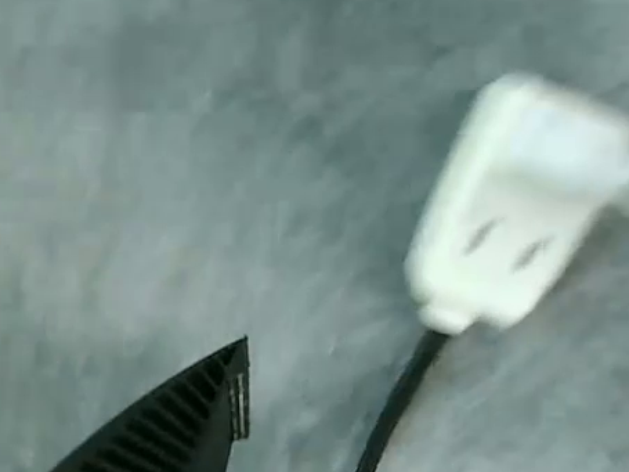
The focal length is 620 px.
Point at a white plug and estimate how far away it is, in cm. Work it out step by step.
Location: (543, 155)
Edges: (462, 127), (566, 264)
Size in the image = √((566 − 462)² + (264 − 127)²) = 172 px
True size ≈ 3.9 cm
Depth = focal length × true size / size in the image = 620 × 3.9 / 172 = 14.1 cm
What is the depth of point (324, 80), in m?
0.15
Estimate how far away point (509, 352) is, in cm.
16.6
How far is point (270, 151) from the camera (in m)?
0.15
